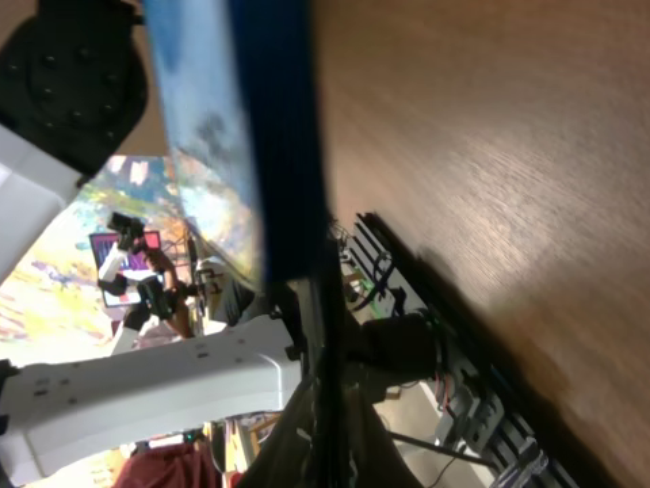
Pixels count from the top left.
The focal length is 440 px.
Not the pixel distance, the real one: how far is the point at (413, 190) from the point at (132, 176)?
about 2279 mm

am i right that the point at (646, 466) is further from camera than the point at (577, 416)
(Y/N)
N

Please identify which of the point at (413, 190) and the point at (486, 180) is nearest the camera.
the point at (486, 180)

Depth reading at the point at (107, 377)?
about 306 mm

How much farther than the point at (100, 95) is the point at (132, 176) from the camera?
about 2215 mm

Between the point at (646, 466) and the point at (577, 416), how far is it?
about 48 mm

